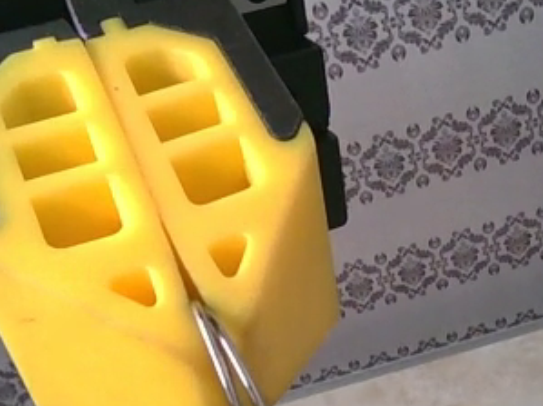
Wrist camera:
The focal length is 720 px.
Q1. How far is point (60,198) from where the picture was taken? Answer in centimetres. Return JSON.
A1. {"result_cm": 9.9}

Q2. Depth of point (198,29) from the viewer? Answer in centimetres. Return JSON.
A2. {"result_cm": 12.2}

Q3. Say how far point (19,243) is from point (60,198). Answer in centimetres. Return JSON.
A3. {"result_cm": 0.9}

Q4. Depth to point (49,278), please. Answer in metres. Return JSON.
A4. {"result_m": 0.089}

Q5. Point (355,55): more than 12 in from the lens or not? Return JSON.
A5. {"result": true}

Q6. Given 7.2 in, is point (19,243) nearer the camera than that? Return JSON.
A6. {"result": true}

